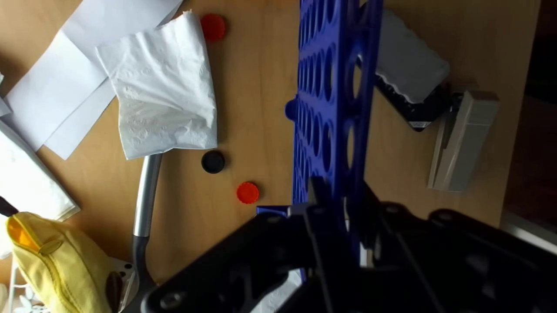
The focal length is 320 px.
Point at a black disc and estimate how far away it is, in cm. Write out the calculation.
Position in the image: (213, 162)
Opposite edges: (201, 166), (225, 158)
Apparent span = sqrt((225 - 201)^2 + (166 - 158)^2) = 25 px
Real span: about 3.3 cm
Depth = focal length * real span / apparent span = 320 * 3.3 / 25 = 42.2 cm
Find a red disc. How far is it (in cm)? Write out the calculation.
Position in the image: (213, 27)
Opposite edges: (202, 30), (227, 24)
Apparent span = sqrt((227 - 202)^2 + (30 - 24)^2) = 26 px
Real span: about 3.1 cm
Depth = focal length * real span / apparent span = 320 * 3.1 / 26 = 38.2 cm
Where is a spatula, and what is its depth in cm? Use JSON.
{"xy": [147, 196], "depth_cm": 41.3}
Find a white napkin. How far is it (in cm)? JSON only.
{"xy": [167, 95], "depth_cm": 40.2}
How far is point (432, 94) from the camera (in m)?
0.374
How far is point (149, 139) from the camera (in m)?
0.387
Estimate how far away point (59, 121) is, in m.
0.423
